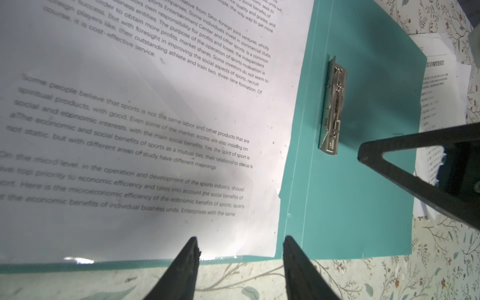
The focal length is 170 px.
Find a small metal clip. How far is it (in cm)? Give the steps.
Location: (337, 72)
Endpoints: (327, 153), (338, 64)
Size in the image = √((338 - 327)² + (153 - 64)²) = 90 px
Actual size ≈ 9.3 cm
Distance from the camera = focal length × actual size / size in the image = 170 × 9.3 / 90 = 17.6 cm
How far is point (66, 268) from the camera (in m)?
0.092
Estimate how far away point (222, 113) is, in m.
0.131
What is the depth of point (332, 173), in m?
0.184
